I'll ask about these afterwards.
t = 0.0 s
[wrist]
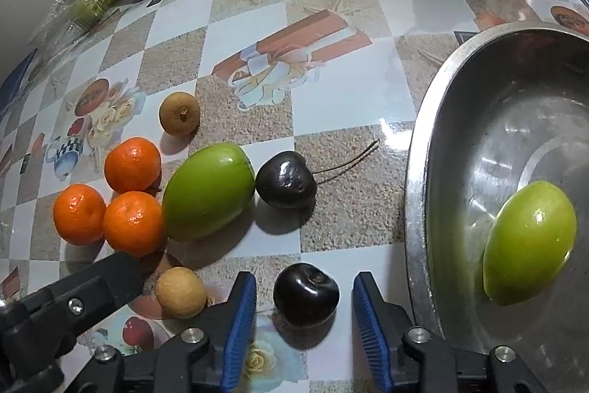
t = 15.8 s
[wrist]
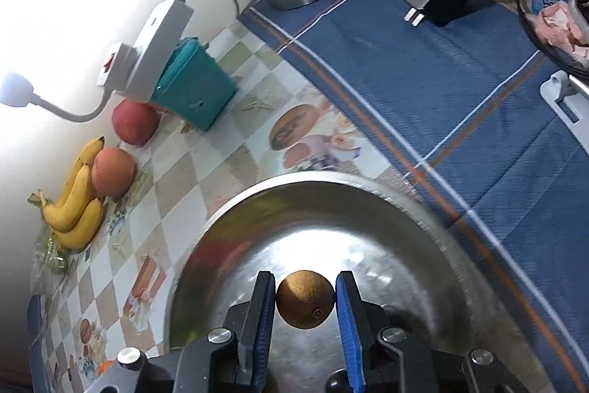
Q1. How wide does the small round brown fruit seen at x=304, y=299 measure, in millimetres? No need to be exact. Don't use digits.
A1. Twenty-five millimetres.

